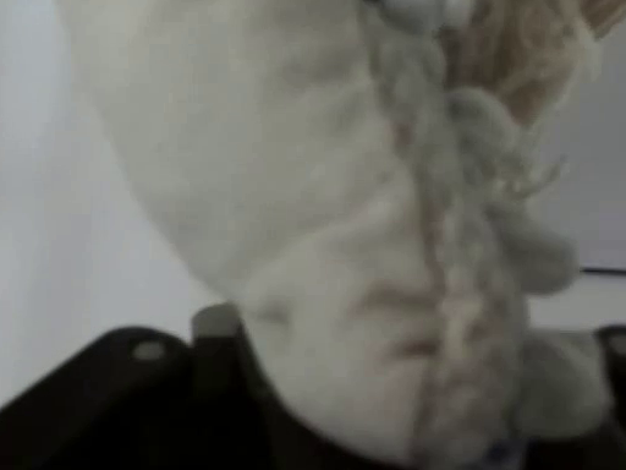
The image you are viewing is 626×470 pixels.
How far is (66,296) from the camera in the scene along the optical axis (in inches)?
31.26

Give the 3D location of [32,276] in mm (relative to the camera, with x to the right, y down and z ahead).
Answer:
(-257, 39, 799)

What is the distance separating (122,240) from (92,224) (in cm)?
3.4

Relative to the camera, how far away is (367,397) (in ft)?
0.308

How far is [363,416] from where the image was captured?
9.5 centimetres

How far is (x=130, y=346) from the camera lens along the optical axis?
0.389ft

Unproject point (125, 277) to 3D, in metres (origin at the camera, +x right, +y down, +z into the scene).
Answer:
(-0.172, 0.039, 0.808)

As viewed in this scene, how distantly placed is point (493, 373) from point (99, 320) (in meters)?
0.723

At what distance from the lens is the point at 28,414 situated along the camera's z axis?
0.103m

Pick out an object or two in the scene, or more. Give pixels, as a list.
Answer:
- pillow (247,69)

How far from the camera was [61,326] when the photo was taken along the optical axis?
30.71 inches

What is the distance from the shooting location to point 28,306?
78.5cm

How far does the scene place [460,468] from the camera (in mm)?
96
